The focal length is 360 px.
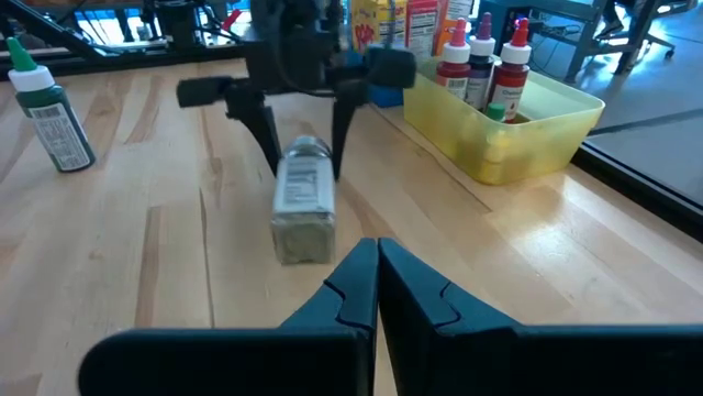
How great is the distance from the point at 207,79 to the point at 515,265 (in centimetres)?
26.6

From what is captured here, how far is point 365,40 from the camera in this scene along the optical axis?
449 millimetres

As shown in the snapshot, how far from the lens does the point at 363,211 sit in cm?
30.5

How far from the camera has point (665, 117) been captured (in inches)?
91.13

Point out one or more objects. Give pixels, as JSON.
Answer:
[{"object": "yellow tray", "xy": [505, 121]}]

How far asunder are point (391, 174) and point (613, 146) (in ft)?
7.334

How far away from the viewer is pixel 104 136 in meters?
0.409

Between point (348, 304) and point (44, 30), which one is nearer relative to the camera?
point (348, 304)

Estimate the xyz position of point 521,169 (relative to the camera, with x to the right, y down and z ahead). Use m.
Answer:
(0.159, -0.026, 0.331)

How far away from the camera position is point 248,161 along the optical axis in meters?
0.369

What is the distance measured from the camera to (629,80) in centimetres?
280.7

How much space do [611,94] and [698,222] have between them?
293.6 cm

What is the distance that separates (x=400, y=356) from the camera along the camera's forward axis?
8.3 centimetres

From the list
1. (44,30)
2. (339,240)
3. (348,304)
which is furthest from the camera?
(44,30)

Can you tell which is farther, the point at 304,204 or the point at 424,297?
the point at 304,204

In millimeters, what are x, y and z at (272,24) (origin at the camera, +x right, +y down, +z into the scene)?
(-50, -113, 233)

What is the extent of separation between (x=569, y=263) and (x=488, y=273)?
0.063 meters

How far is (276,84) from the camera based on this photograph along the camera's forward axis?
24.2 cm
